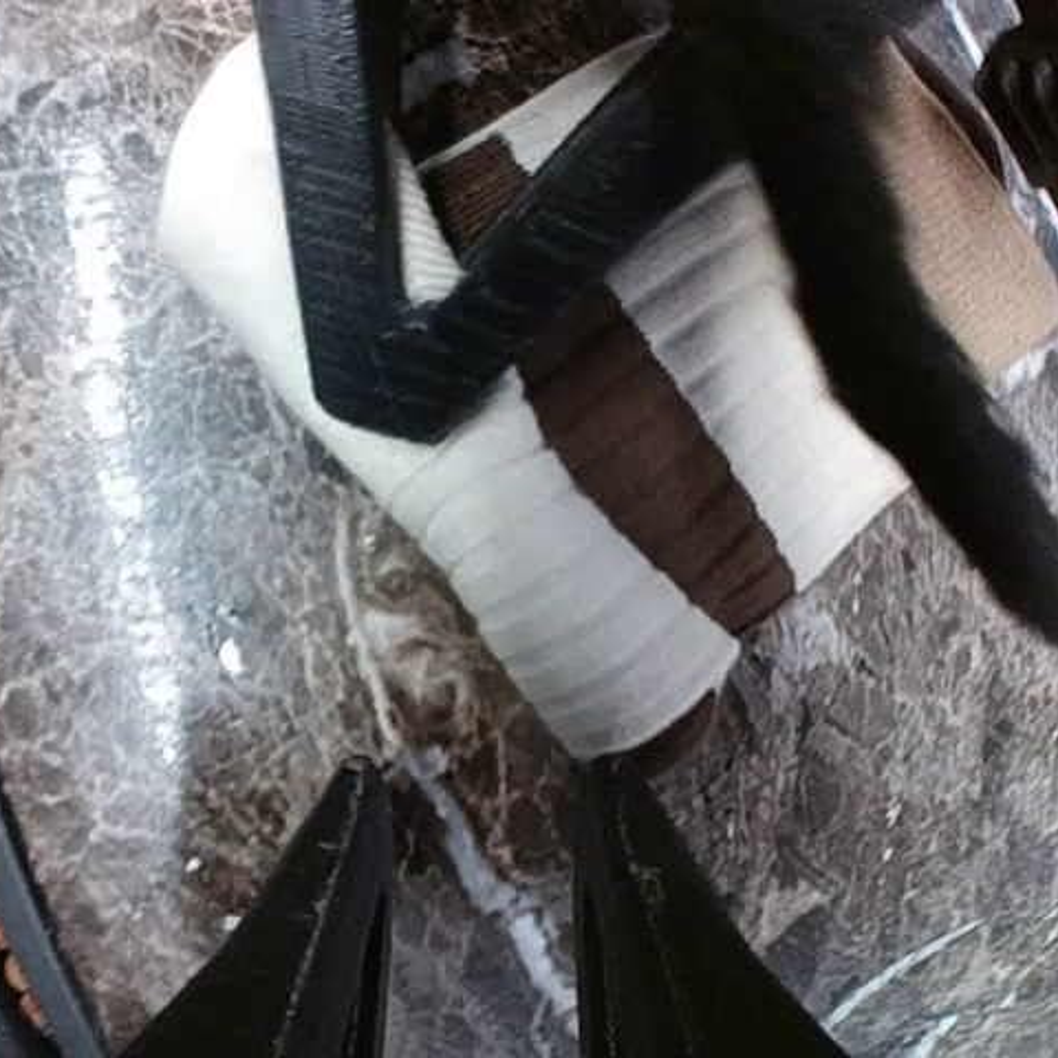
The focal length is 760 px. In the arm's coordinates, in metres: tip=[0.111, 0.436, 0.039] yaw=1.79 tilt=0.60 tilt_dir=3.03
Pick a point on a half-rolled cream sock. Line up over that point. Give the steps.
Half-rolled cream sock: at (662, 474)
Going straight down, the gripper lands at: (446, 729)
Gap right in the picture ≈ 0.027 m
Gap up in the picture ≈ 0.036 m
Picture right, in the arm's axes = (cos(yaw), sin(yaw)) = (cos(1.79), sin(1.79)) = (-0.217, 0.976)
Picture up, in the arm's axes = (-sin(yaw), cos(yaw)) = (-0.976, -0.217)
Move = gap right · picture right + gap up · picture up = 0.027 · (-0.217, 0.976) + 0.036 · (-0.976, -0.217) = (-0.041, 0.019) m
New position = tip + move = (0.111, 0.436) + (-0.041, 0.019) = (0.070, 0.455) m
Distance to move = √((-0.041)² + 0.019²) = 0.045 m
Lined up before moving (within 0.02 m)? 0.045 ≥ 0.02, so no
